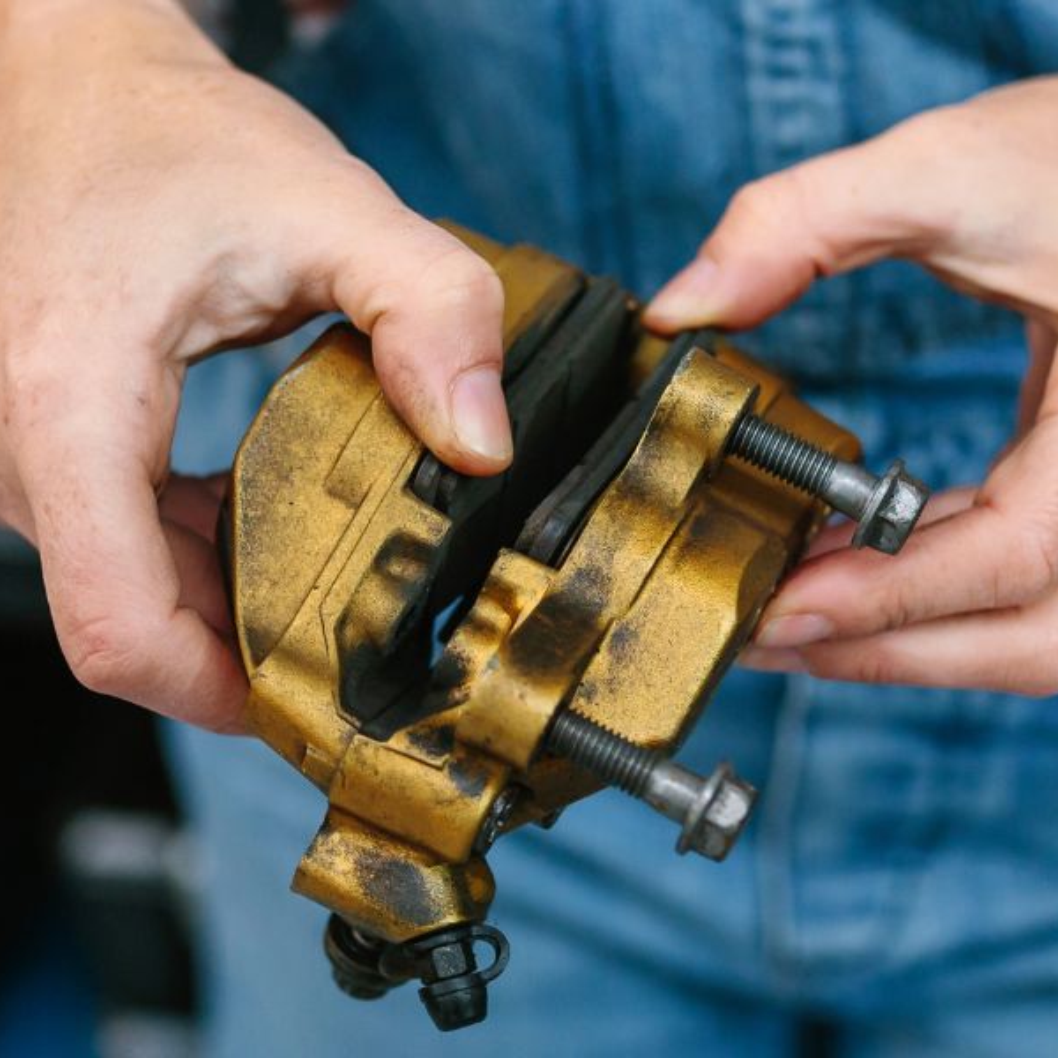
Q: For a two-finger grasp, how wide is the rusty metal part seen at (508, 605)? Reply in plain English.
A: I'd put it at 10.0 cm.
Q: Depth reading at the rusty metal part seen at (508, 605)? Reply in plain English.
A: Around 39.6 cm.
